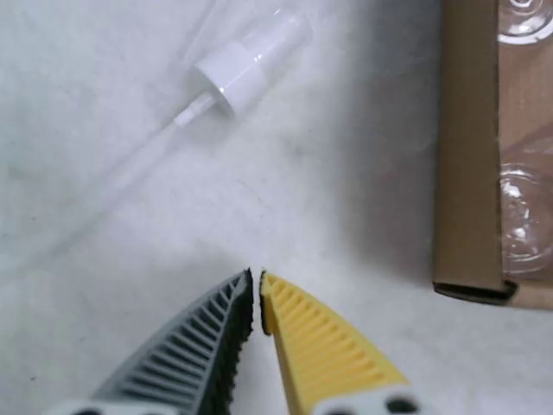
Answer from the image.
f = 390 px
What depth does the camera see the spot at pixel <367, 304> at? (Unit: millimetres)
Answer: 142 mm.
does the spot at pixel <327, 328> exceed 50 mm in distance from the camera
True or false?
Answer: True.
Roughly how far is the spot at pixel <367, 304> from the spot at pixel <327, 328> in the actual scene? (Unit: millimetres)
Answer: 48 mm.
